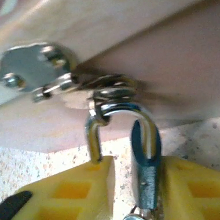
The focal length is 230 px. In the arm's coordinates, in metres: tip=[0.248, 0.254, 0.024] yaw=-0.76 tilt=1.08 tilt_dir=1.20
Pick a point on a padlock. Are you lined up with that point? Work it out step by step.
Padlock: pixel (146, 181)
Going straight down, the gripper lands at: (137, 167)
Gap right in the picture ~ 0.010 m
Gap up in the picture ~ -0.007 m
Picture right, in the arm's axes = (cos(yaw), sin(yaw)) = (cos(-0.76), sin(-0.76)) = (0.725, -0.689)
Picture up, in the arm's axes = (-sin(yaw), cos(yaw)) = (0.689, 0.725)
Move = gap right * picture right + gap up * picture up = 0.010 * (0.725, -0.689) + (-0.007) * (0.689, 0.725) = (0.002, -0.012) m
Target = tip + move = (0.248, 0.254) + (0.002, -0.012) = (0.250, 0.242) m
Distance to move = sqrt(0.002**2 + (-0.012)**2) = 0.012 m
Lined up (within 0.02 m)? 0.012 < 0.02, so yes
